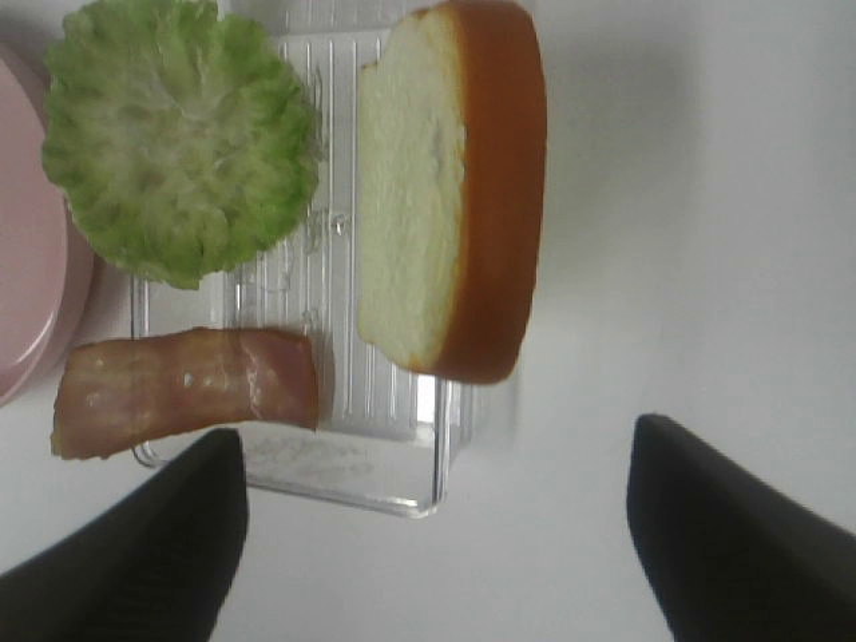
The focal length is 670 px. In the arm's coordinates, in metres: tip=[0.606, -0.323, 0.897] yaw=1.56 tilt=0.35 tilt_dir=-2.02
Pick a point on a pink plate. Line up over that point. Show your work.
Pink plate: pixel (46, 257)
Going straight down, the gripper lands at: (487, 376)
Gap right in the picture ≈ -0.250 m
Gap up in the picture ≈ 0.000 m
Picture right, in the arm's axes = (cos(yaw), sin(yaw)) = (cos(1.56), sin(1.56)) = (0.011, 1.000)
Picture up, in the arm's axes = (-sin(yaw), cos(yaw)) = (-1.000, 0.011)
Move = gap right × picture right + gap up × picture up = -0.250 × (0.011, 1.000) + 0.000 × (-1.000, 0.011) = (-0.003, -0.250) m
New position = tip + move = (0.606, -0.323) + (-0.003, -0.250) = (0.603, -0.573) m
Distance to move = √((-0.003)² + (-0.250)²) = 0.250 m
Already lined up (within 0.02 m)? 0.250 ≥ 0.02, so no
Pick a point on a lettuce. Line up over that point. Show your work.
Lettuce: pixel (179, 150)
Going straight down, the gripper lands at: (487, 376)
Gap right in the picture ≈ -0.145 m
Gap up in the picture ≈ 0.054 m
Picture right, in the arm's axes = (cos(yaw), sin(yaw)) = (cos(1.56), sin(1.56)) = (0.011, 1.000)
Picture up, in the arm's axes = (-sin(yaw), cos(yaw)) = (-1.000, 0.011)
Move = gap right × picture right + gap up × picture up = -0.145 × (0.011, 1.000) + 0.054 × (-1.000, 0.011) = (-0.056, -0.144) m
New position = tip + move = (0.606, -0.323) + (-0.056, -0.144) = (0.550, -0.467) m
Distance to move = √((-0.056)² + (-0.144)²) = 0.155 m
Already lined up (within 0.02 m)? 0.155 ≥ 0.02, so no
